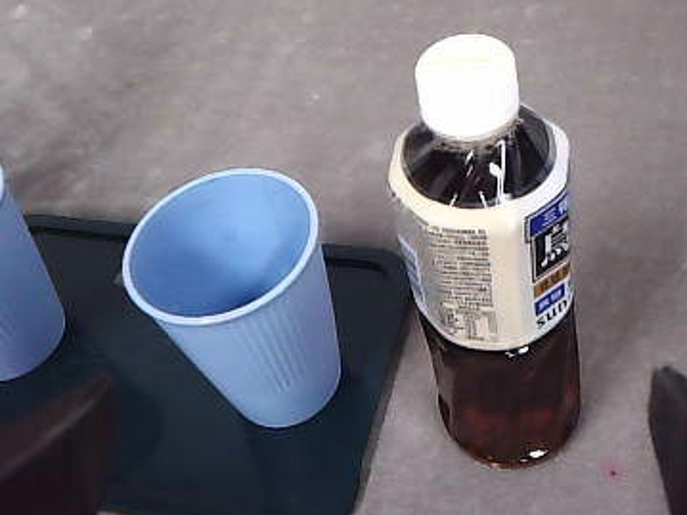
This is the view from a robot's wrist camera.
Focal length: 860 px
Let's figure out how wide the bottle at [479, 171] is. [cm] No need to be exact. About 6 centimetres.
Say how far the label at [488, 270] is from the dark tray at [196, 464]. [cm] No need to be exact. About 20 centimetres.
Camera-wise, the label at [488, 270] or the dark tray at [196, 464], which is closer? The label.
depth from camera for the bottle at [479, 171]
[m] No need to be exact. About 0.27 metres.
